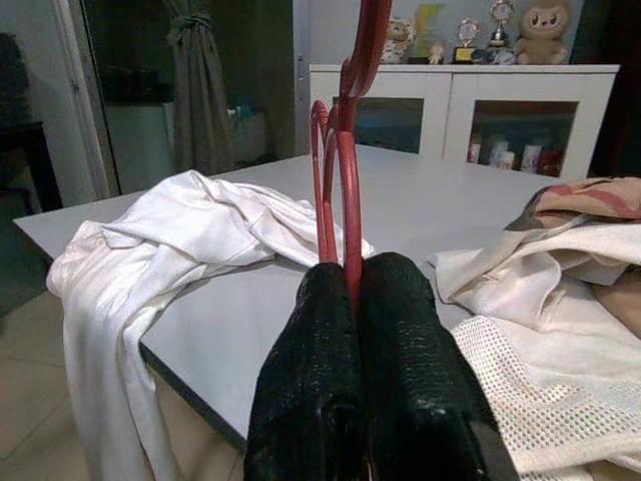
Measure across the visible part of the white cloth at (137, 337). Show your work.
True size ≈ 27.9 cm
Edge pixels: (79, 431), (234, 185)
Size in pixels = √((234 - 79)² + (431 - 185)²) = 291 px
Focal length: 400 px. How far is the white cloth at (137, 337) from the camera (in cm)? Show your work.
Distance from the camera = focal length × true size / size in pixels = 400 × 27.9 / 291 = 38.4 cm
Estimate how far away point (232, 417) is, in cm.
24.2
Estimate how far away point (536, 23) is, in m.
1.248
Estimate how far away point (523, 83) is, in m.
1.044
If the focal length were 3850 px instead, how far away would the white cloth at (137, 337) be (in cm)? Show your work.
Distance from the camera = focal length × true size / size in pixels = 3850 × 27.9 / 291 = 369.1 cm
